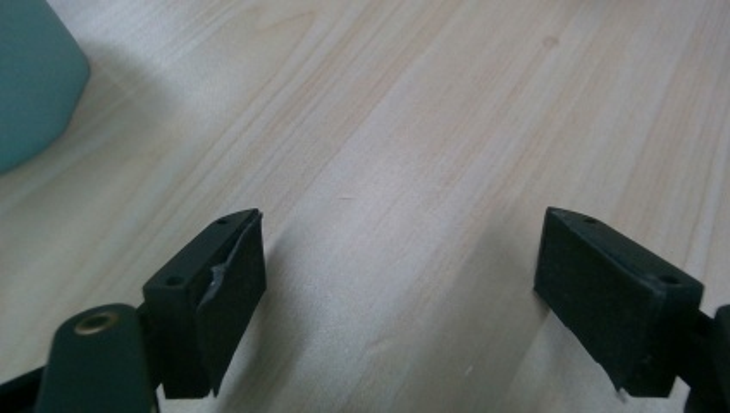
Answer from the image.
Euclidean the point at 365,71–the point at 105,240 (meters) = 0.104
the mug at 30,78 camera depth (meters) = 0.116
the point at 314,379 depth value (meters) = 0.098
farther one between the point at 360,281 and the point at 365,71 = point at 365,71
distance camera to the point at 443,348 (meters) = 0.101
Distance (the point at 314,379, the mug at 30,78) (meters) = 0.126
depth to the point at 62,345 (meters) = 0.055
